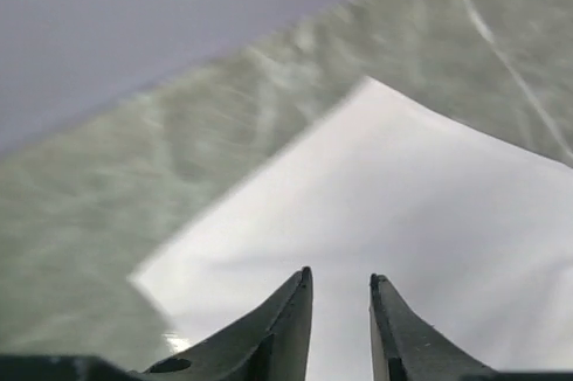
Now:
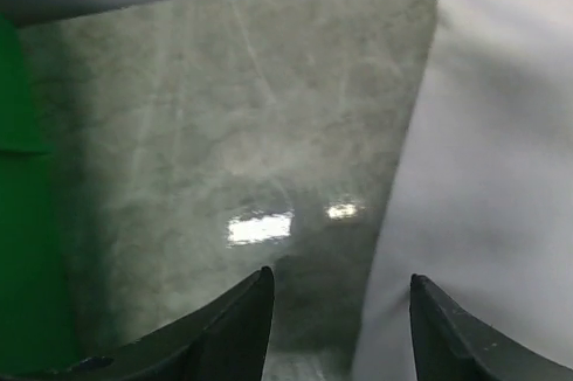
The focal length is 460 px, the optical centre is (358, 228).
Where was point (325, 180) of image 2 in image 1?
[90, 243]
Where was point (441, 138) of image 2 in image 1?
[147, 201]
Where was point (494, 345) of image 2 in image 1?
on the gripper
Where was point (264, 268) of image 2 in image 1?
moved
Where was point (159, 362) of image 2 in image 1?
on the gripper
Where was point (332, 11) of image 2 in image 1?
[68, 151]
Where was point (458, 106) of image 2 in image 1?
[152, 182]
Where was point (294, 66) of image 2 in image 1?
[55, 186]
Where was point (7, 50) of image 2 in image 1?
out of view
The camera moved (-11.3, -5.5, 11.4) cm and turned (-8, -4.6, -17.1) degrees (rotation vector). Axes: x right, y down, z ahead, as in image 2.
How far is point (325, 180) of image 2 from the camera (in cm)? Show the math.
Same point in image 1: (90, 243)
Lens distortion: small
Corrected for the turn = (90, 243) rotated by (8, 4.6, 17.1) degrees = (149, 108)
Disparity in x = 149 - 325 = -176 px
Pixels from centre = 149 - 358 = -209 px
Depth = (focal length · move right - pixels from centre · move ahead) / disparity = (460 · (-11.3) - (-209) · 11.4) / (-176) = (-5198 - (-2382.6)) / (-176) = -2815.4 / (-176) = 16.0 cm
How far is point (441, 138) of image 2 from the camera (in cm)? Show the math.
Same point in image 1: (147, 201)
Lens distortion: small
Corrected for the turn = (147, 201) rotated by (8, 4.6, 17.1) degrees = (211, 83)
Disparity in x = 211 - 441 = -230 px
Pixels from centre = 211 - 358 = -147 px
Depth = (focal length · move right - pixels from centre · move ahead) / disparity = (460 · (-11.3) - (-147) · 11.4) / (-230) = (-5198 - (-1675.8)) / (-230) = -3522.2 / (-230) = 15.3 cm
